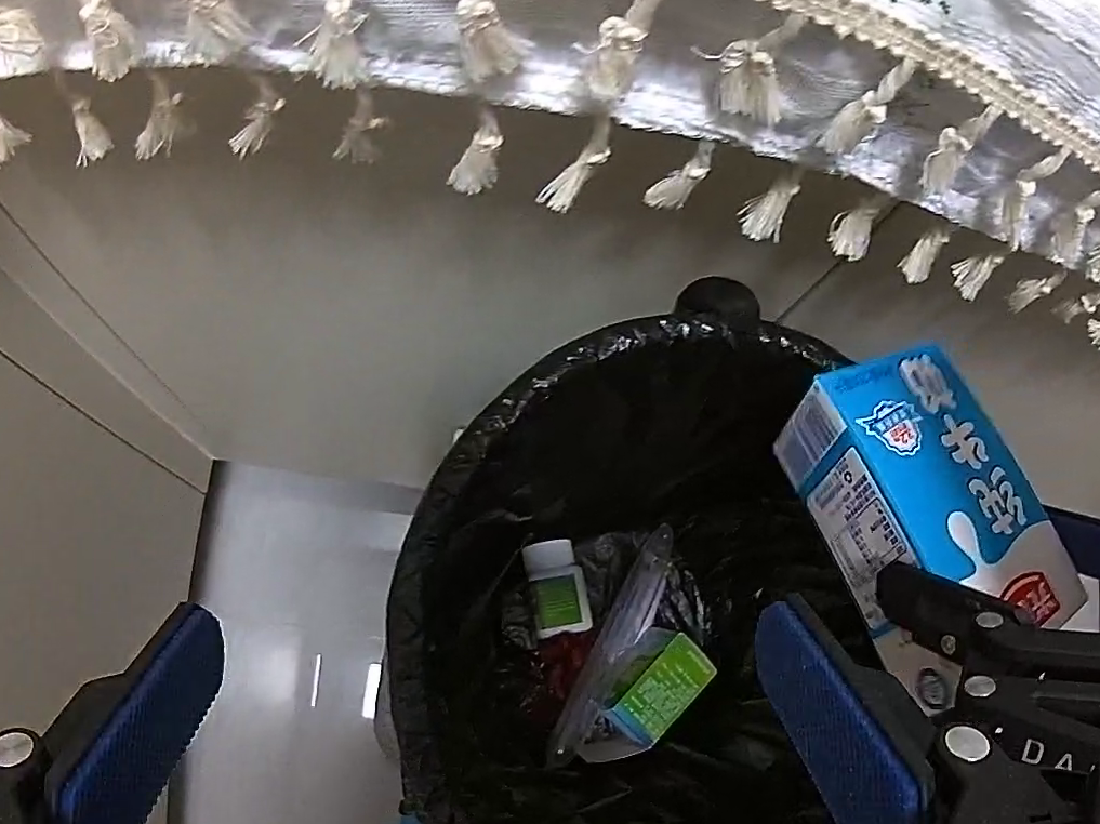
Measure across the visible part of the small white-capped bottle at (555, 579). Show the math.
Real size ≈ 6.7 cm
Edge pixels: (547, 541), (566, 633)
Apparent size = √((566 − 547)² + (633 − 541)²) = 94 px
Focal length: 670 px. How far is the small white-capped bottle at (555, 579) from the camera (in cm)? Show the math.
Depth = focal length × real size / apparent size = 670 × 6.7 / 94 = 47.8 cm
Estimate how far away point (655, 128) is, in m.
0.153
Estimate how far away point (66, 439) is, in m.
0.427
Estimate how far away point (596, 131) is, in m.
0.155
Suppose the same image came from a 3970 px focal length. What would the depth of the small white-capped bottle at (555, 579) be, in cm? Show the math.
Depth = focal length × real size / apparent size = 3970 × 6.7 / 94 = 283.0 cm
